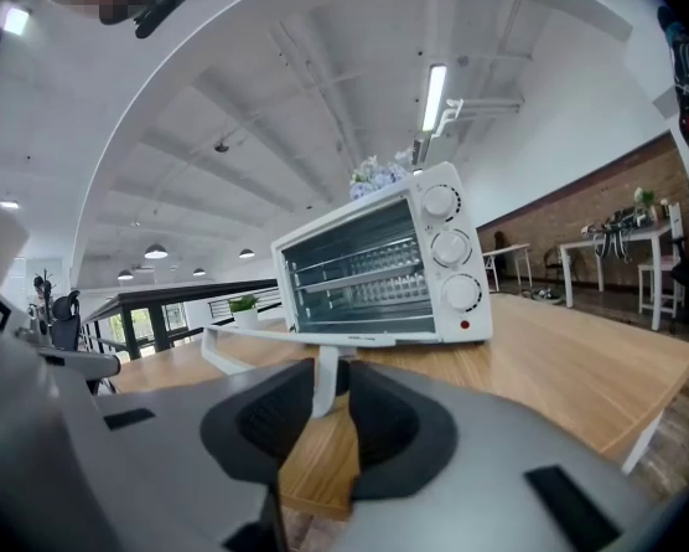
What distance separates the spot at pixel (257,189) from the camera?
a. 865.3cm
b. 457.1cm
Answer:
b. 457.1cm
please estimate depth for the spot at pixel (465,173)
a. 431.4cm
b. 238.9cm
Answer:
a. 431.4cm
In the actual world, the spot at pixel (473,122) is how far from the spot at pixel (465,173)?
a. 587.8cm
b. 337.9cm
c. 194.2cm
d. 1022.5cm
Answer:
c. 194.2cm
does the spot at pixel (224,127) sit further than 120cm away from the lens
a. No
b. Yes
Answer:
b. Yes
